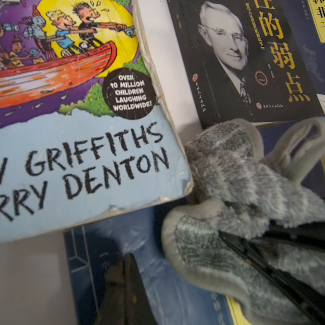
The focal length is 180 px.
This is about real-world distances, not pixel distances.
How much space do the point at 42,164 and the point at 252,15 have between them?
264 millimetres

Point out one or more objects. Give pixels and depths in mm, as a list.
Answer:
- grey fluffy cloth (229, 183): 101 mm
- treehouse book (32, 168): 71 mm

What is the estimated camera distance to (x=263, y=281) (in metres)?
0.112

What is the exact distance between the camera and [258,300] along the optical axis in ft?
0.372

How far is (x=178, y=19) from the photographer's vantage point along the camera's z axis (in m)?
0.181

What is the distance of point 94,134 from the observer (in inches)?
3.45

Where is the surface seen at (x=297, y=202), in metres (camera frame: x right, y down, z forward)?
(0.058, 0.017, 0.097)

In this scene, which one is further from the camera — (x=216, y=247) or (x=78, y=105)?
(x=216, y=247)

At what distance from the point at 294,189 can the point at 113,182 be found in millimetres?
84

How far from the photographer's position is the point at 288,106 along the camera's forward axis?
209 millimetres

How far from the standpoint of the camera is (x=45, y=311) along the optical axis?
8.0 centimetres

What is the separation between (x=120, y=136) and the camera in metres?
0.093

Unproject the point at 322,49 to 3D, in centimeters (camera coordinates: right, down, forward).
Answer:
(21.2, -14.5, 30.3)

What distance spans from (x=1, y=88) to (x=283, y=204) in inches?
5.59

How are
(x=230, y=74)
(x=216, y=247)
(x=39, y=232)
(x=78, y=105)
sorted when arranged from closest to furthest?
(x=39, y=232) < (x=78, y=105) < (x=216, y=247) < (x=230, y=74)

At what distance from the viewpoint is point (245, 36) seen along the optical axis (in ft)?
0.694

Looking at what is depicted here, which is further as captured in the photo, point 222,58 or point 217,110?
point 222,58

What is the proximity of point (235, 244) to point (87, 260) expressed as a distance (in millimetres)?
81
